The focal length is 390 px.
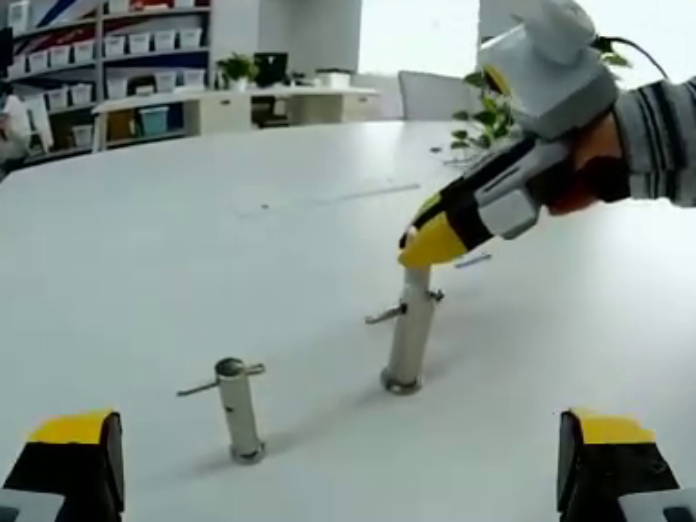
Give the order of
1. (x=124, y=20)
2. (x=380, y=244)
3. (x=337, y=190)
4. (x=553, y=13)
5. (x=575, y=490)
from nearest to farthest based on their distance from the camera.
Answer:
(x=575, y=490) < (x=553, y=13) < (x=380, y=244) < (x=337, y=190) < (x=124, y=20)

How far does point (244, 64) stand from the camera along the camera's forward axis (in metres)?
2.915

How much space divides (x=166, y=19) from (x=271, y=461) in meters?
5.410

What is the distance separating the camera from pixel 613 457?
6.8 centimetres

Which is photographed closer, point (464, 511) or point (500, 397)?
point (464, 511)

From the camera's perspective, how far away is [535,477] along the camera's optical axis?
16.5 cm

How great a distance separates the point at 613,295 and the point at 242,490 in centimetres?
37.3

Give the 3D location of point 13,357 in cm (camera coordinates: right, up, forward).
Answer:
(-24.8, -7.5, 20.0)

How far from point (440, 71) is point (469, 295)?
3395 millimetres

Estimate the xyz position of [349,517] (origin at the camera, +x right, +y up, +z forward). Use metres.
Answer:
(0.002, -0.118, 0.150)

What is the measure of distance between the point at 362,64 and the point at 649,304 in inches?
175.17

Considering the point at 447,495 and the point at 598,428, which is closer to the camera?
the point at 598,428

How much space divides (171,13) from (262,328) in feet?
17.263

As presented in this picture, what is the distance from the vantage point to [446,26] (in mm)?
2940

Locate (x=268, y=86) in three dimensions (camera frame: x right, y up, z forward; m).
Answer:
(-0.737, 1.630, 3.292)

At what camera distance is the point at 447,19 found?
290.1 cm

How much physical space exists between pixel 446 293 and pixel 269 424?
0.192m

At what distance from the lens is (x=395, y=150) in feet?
2.771

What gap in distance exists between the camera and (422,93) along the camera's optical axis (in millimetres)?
1371

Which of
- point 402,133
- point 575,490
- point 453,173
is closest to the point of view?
point 575,490

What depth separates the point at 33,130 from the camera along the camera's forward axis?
2873 mm

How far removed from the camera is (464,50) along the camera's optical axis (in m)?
2.856

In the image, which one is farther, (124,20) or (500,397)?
(124,20)
